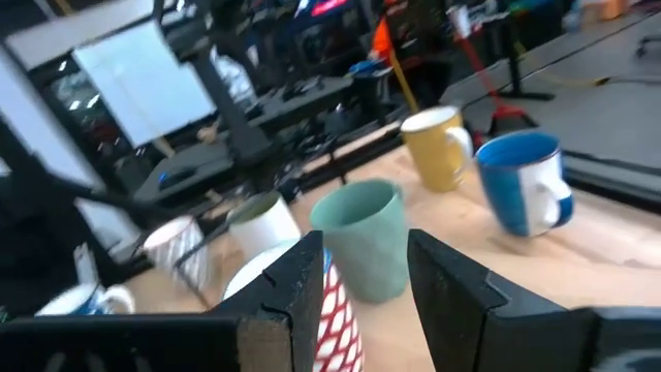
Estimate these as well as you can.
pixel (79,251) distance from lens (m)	0.618
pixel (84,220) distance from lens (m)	0.626
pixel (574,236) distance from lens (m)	0.370
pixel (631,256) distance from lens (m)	0.323
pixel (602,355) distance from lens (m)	0.037
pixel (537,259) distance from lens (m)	0.326
